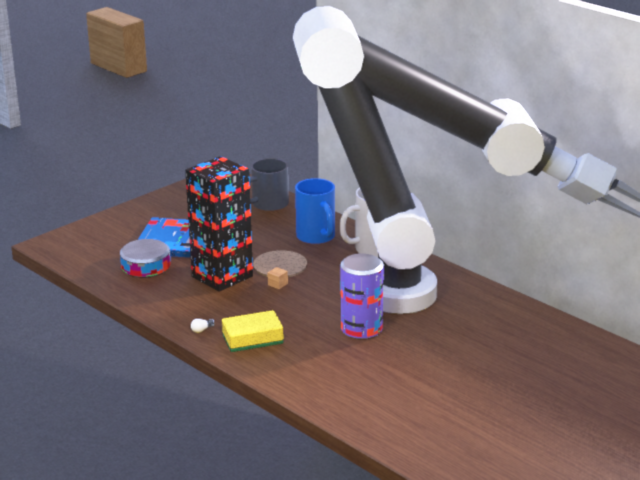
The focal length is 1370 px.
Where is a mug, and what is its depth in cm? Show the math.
Position in the image: (269, 184)
Opposite edges: (268, 158), (270, 210)
Size in the image = √((270 − 268)² + (210 − 158)²) = 52 px
Real size ≈ 10.3 cm
Depth = focal length × real size / size in the image = 1370 × 10.3 / 52 = 271.4 cm
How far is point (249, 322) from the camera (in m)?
2.142
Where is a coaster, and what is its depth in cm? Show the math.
Position in the image: (281, 262)
Opposite edges: (253, 263), (306, 263)
Size in the image = 306 − 253 = 53 px
Real size ≈ 9.2 cm
Depth = focal length × real size / size in the image = 1370 × 9.2 / 53 = 237.8 cm
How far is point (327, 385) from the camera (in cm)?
203.8
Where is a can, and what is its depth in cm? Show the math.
Position in the image: (145, 258)
Opposite edges: (120, 258), (169, 258)
Size in the image = 169 − 120 = 49 px
Real size ≈ 8.3 cm
Depth = focal length × real size / size in the image = 1370 × 8.3 / 49 = 232.1 cm
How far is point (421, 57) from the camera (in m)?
2.644
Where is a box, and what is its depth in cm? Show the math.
Position in the image: (219, 223)
Opposite edges: (216, 158), (224, 289)
Size in the image = √((224 − 216)² + (289 − 158)²) = 131 px
Real size ≈ 21.9 cm
Depth = focal length × real size / size in the image = 1370 × 21.9 / 131 = 229.0 cm
